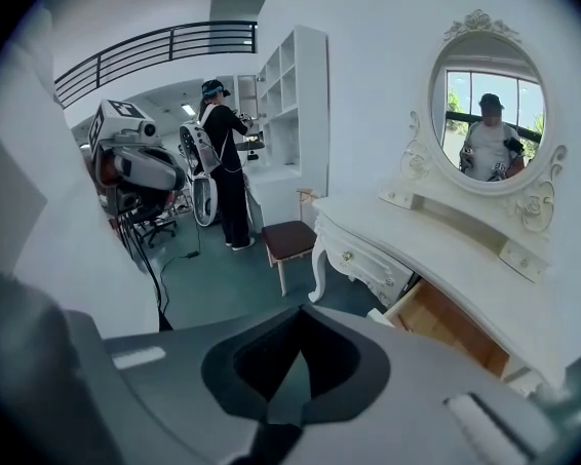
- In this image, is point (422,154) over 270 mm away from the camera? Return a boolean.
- true
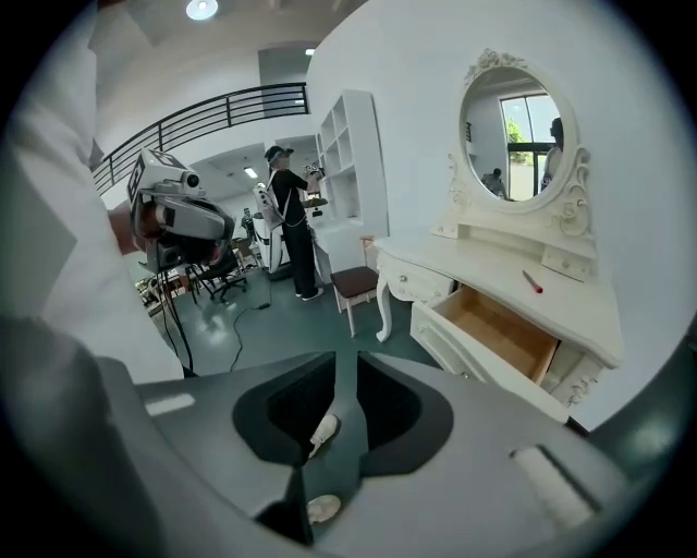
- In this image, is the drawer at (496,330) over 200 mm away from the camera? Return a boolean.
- true
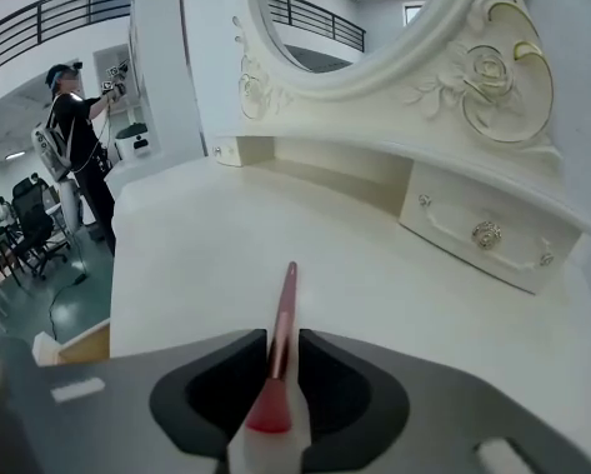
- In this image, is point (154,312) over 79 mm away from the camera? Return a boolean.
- true
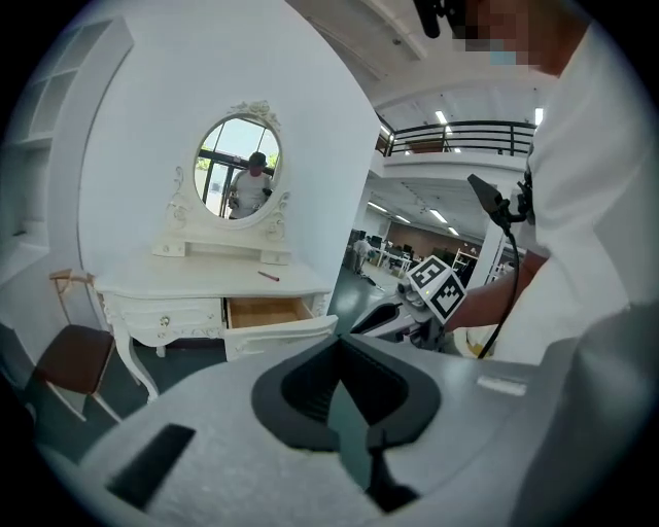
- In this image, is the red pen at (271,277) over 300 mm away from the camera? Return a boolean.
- true
